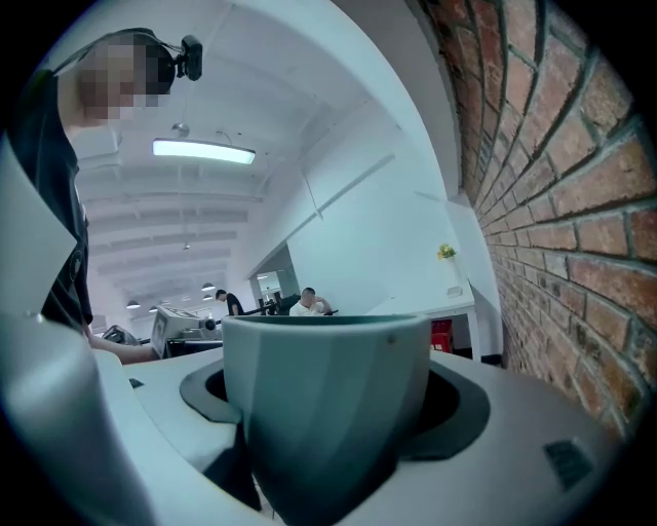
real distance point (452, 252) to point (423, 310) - 0.6 m.
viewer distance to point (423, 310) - 0.8 m.
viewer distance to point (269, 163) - 2.2 m.
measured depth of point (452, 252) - 1.0 m.
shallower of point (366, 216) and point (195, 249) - Point (366, 216).
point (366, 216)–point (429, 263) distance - 0.8 m.
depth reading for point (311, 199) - 2.1 m.
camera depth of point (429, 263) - 1.3 m.
